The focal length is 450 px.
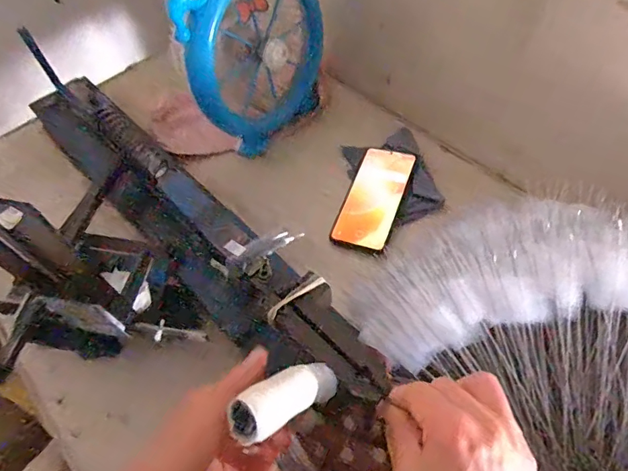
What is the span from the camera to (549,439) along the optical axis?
39.6cm

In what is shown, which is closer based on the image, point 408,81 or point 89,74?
point 408,81

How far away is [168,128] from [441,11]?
473mm

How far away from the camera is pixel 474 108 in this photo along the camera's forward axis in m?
0.709

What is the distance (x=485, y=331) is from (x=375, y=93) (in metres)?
0.462

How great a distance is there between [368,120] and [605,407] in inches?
20.10

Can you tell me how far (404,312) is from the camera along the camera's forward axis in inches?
16.55

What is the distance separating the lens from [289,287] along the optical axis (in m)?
0.377

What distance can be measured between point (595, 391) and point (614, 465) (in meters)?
0.068

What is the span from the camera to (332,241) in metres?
0.581

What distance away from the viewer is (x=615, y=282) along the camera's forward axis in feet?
1.118

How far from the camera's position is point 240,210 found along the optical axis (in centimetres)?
70.7

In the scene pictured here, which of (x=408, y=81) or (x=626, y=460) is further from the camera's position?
(x=408, y=81)

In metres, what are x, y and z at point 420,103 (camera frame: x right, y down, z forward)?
(0.175, -0.216, 0.726)

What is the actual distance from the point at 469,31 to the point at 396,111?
0.518 feet

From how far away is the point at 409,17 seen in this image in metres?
0.657

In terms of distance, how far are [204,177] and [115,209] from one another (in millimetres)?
133

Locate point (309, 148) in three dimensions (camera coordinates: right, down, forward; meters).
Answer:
(-0.007, -0.141, 0.722)

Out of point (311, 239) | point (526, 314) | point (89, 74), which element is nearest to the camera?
point (526, 314)

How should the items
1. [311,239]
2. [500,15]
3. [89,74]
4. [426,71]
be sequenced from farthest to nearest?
[89,74]
[426,71]
[500,15]
[311,239]

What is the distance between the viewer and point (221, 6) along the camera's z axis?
1.704 feet

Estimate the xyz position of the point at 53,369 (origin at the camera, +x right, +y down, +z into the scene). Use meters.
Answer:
(-0.304, 0.156, 0.534)

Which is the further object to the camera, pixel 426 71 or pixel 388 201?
pixel 426 71
